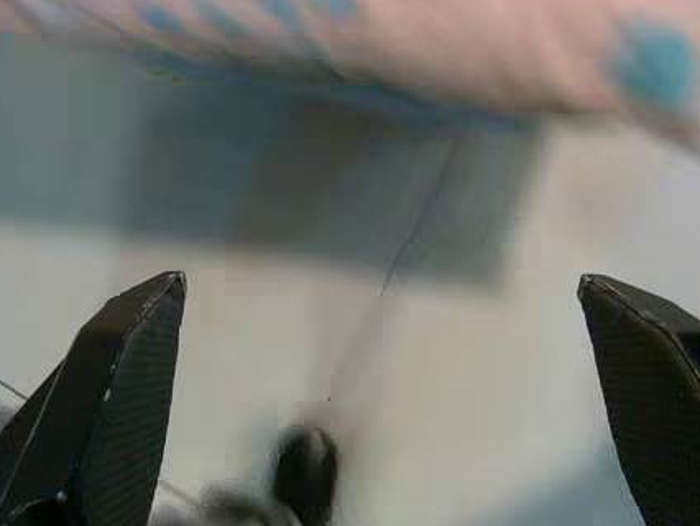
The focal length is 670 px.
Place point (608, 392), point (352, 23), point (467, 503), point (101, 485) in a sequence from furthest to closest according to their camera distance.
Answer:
point (467, 503) → point (352, 23) → point (608, 392) → point (101, 485)

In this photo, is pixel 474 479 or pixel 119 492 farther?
pixel 474 479

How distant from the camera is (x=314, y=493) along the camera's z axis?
682mm

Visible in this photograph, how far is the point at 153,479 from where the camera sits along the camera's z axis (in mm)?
94

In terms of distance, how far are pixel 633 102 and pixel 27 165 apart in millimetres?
792

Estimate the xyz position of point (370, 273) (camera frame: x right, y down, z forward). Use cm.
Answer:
(2.3, 1.1, 77.2)

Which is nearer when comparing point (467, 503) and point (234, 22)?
point (234, 22)

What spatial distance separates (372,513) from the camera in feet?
2.44

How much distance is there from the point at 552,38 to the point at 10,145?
31.50 inches

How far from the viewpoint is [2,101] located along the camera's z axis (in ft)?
2.84

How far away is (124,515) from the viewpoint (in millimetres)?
81

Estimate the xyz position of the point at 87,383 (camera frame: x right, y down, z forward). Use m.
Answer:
(-0.031, 0.014, 0.080)

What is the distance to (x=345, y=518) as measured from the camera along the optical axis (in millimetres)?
745

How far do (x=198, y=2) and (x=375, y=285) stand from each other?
0.53 m

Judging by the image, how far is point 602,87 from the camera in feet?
0.91

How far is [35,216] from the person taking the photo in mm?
845

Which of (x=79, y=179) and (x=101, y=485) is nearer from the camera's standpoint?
(x=101, y=485)

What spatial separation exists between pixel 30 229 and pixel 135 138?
0.18m

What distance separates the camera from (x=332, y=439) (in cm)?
74.8

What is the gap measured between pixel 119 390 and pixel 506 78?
0.771 ft

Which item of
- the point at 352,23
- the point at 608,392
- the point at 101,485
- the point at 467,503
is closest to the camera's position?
the point at 101,485

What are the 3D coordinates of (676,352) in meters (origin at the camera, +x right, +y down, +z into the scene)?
(0.042, 0.011, 0.087)

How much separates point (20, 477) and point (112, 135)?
33.42 inches
